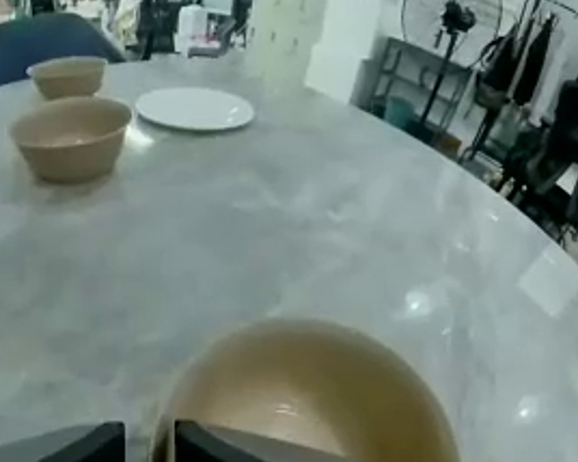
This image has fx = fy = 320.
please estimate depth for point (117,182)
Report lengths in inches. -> 10.1
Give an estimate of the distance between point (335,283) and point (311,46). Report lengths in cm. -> 338.2
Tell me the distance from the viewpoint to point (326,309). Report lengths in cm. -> 21.6
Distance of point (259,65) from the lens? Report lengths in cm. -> 351.3
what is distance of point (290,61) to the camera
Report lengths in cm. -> 328.4
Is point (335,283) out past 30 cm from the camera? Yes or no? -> no
